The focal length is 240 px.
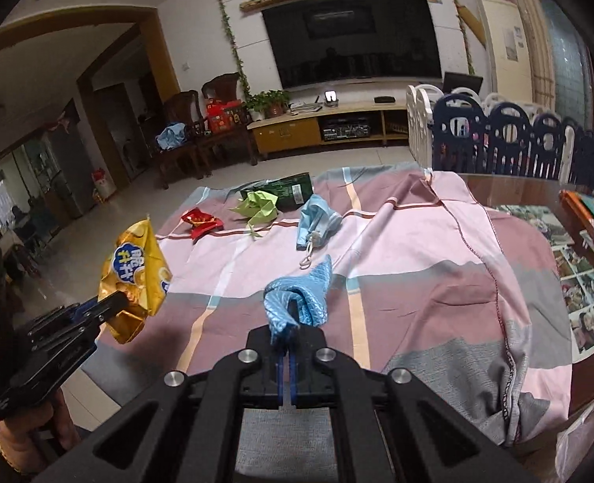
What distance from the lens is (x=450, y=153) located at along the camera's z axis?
3.778 feet

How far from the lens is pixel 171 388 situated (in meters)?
0.060

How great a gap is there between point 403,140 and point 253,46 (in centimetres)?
181.8

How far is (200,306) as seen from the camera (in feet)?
1.007

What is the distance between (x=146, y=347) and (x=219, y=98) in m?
2.760

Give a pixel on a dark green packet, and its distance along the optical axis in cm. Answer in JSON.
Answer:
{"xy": [285, 189], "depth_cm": 44.6}

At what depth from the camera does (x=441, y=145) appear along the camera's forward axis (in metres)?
1.141

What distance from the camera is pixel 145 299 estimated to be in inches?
7.58

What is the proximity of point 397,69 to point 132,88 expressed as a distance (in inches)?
186.50

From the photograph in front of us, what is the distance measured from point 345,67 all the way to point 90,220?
4.016 m

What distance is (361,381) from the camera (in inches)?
2.60

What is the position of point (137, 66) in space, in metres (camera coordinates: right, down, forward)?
(-3.024, -3.425, 2.997)

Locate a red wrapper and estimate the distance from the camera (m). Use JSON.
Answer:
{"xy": [199, 221], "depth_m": 0.473}

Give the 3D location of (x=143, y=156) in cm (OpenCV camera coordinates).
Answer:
(-299.1, -169.5, 388.2)

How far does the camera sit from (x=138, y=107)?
140.25 inches

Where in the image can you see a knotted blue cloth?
[299,295]

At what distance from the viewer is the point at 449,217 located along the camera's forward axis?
342mm

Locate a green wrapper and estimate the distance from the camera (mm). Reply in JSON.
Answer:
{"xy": [258, 205], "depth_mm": 436}

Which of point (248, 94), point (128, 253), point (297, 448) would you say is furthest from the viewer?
point (248, 94)

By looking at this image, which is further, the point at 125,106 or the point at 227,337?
the point at 125,106

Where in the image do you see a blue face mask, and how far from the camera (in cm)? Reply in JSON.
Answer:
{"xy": [315, 223], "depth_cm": 35.5}

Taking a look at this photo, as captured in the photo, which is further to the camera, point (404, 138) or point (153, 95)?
point (153, 95)

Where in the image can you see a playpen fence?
(503,144)
